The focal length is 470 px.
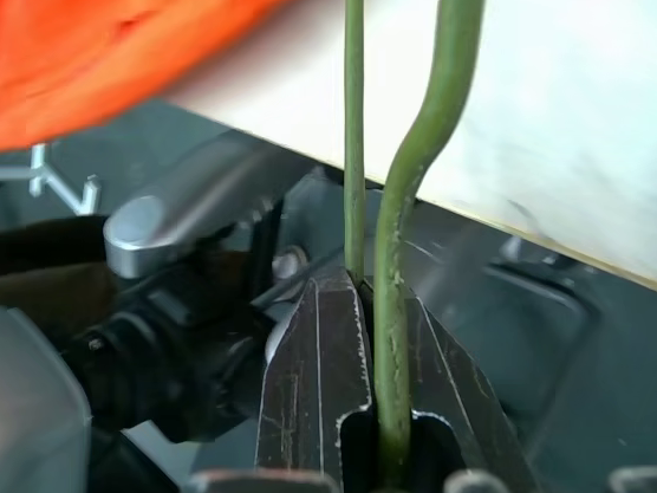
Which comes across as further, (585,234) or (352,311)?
(585,234)

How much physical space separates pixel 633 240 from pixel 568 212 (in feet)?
0.059

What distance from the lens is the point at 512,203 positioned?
0.143m

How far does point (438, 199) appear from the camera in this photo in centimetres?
15.5

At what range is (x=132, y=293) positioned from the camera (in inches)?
14.87

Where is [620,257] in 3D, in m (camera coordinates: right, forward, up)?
(0.081, 0.129, -0.003)

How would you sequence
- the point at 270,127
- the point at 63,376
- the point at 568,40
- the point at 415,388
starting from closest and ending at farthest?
1. the point at 415,388
2. the point at 568,40
3. the point at 270,127
4. the point at 63,376

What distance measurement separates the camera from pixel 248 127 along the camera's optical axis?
0.614ft

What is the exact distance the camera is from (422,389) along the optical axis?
0.198 feet

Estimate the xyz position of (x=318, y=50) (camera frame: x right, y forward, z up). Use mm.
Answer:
(-4, 169, 71)

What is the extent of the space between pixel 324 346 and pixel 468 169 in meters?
0.102

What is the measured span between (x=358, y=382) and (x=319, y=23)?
0.144 metres

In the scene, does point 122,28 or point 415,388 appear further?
point 122,28

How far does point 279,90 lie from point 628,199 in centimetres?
12.2

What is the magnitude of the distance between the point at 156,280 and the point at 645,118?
0.351 m

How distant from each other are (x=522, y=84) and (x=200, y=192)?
36.8 centimetres

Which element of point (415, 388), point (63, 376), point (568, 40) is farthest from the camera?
point (63, 376)

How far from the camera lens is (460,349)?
6.7 centimetres

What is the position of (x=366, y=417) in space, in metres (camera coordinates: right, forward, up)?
(0.005, 0.058, -0.021)

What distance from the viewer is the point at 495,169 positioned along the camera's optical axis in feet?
0.475

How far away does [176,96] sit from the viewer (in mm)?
203

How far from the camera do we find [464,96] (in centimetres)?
5.8

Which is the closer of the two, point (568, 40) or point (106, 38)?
point (568, 40)
